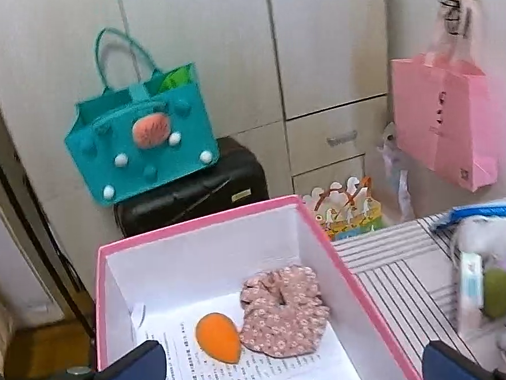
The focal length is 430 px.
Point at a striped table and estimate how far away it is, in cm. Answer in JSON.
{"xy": [399, 270], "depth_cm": 48.7}
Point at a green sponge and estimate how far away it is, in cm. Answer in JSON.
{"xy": [499, 293], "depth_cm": 40.8}
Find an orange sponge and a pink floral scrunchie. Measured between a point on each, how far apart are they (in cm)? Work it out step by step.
Orange sponge: pixel (219, 337), depth ≈ 39.4 cm
Pink floral scrunchie: pixel (285, 316), depth ≈ 40.6 cm
Difference across the image ≈ 6.5 cm
Depth difference = 40.6 - 39.4 = 1.2 cm
Total distance = √(difference across the image² + depth difference²) = √(6.5² + 1.2²) = 6.6 cm
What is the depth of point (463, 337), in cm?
40.6
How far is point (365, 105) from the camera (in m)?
1.244
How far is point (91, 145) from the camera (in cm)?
78.4
